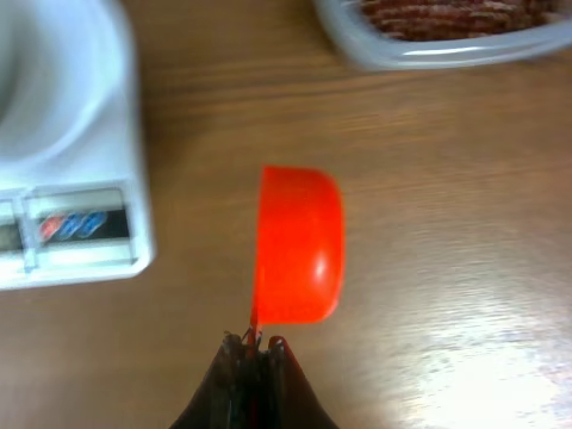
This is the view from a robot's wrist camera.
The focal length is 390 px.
Relative to the camera, the spot at (x=160, y=353) sits at a depth of 27.8 centimetres.
From the lens, the spot at (x=218, y=324) is about 27.9 centimetres away.
In camera coordinates, the spot at (x=306, y=19) has a depth of 27.5 centimetres.
As the crow flies, the spot at (x=243, y=110) to the spot at (x=218, y=324) is 15.6 centimetres.
The vector from the spot at (x=355, y=142) to the spot at (x=498, y=331) has a length of 17.2 centimetres.
distance from the spot at (x=160, y=353) to the spot at (x=306, y=19) is roughly 26.3 centimetres
